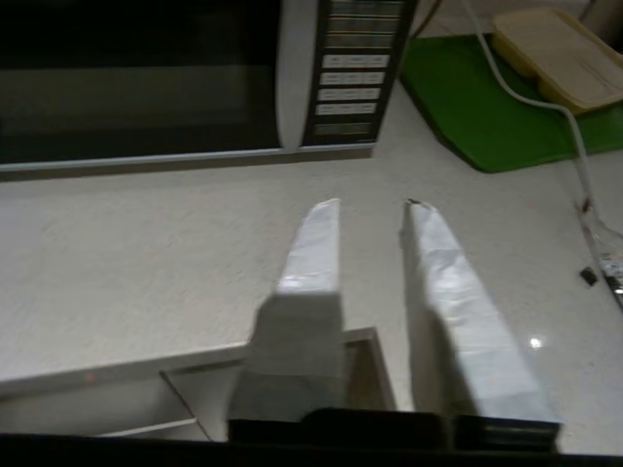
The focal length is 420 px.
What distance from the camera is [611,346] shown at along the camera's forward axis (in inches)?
16.98

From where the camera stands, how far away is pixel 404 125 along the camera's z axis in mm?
579

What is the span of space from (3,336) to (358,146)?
1.286 ft

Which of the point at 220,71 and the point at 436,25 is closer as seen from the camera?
the point at 220,71

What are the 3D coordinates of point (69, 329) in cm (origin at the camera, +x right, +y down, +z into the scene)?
(-22.0, 8.8, 38.6)

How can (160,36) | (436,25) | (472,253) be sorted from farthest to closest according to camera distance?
(436,25), (472,253), (160,36)

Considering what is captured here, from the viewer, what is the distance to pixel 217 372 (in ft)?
1.305

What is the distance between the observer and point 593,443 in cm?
37.8

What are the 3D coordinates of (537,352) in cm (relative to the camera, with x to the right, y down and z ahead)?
(23.7, 12.5, 42.0)

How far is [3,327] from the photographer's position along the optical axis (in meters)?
0.382

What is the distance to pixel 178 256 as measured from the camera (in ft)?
1.431

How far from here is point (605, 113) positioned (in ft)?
2.050

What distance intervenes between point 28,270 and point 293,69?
0.319m

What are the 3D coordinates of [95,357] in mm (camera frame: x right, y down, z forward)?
(-192, 110, 375)

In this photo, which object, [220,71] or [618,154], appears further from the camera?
[618,154]

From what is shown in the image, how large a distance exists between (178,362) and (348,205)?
24.7 centimetres

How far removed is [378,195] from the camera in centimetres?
50.4

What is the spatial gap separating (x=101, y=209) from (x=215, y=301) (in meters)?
0.168

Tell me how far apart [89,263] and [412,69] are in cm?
53.2

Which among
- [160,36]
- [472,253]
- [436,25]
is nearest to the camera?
[160,36]

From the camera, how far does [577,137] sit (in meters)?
0.563

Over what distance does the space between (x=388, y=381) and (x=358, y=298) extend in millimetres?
87

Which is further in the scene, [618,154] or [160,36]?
[618,154]
